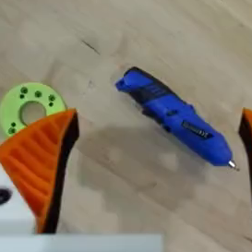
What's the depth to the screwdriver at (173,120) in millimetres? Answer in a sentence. That's 482 mm.
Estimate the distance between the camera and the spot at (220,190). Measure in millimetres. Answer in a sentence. That's 536 mm.
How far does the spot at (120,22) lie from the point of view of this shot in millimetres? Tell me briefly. Looks like 515 mm.
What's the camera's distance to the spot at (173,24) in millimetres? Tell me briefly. Roughly 526 mm from the viewpoint.
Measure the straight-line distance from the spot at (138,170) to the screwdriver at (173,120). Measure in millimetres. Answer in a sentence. They're about 97 mm apart.
